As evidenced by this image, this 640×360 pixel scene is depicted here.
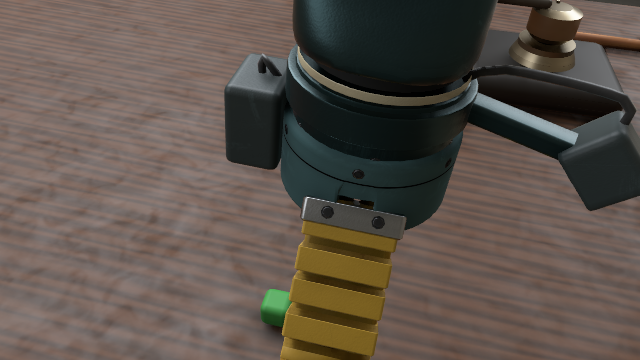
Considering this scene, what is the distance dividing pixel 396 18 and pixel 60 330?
0.42 metres

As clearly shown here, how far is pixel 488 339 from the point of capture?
1.497ft

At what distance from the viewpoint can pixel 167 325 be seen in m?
0.45

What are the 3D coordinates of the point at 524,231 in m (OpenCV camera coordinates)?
(0.220, 0.055, 0.560)

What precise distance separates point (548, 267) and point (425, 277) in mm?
128

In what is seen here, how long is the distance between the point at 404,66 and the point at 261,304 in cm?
36.4

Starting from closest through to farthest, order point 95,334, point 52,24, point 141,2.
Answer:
point 95,334 < point 52,24 < point 141,2

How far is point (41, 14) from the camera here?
915 millimetres

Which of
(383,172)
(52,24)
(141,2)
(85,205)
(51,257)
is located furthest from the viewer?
(141,2)

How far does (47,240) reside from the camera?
0.52 m

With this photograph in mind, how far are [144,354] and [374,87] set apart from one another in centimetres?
35.7

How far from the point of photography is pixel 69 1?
0.96 m

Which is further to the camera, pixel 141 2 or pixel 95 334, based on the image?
pixel 141 2

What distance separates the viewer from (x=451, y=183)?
0.61 m

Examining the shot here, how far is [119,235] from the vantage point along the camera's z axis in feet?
1.74

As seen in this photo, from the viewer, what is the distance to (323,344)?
193 mm

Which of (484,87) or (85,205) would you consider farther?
(484,87)

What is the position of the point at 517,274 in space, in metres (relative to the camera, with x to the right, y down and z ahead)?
(0.195, 0.093, 0.514)

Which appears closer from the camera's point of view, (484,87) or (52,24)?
(484,87)

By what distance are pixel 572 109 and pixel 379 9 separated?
671mm

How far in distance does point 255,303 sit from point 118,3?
731 millimetres

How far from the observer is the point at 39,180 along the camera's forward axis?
58.7cm

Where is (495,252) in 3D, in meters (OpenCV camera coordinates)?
(0.180, 0.075, 0.535)
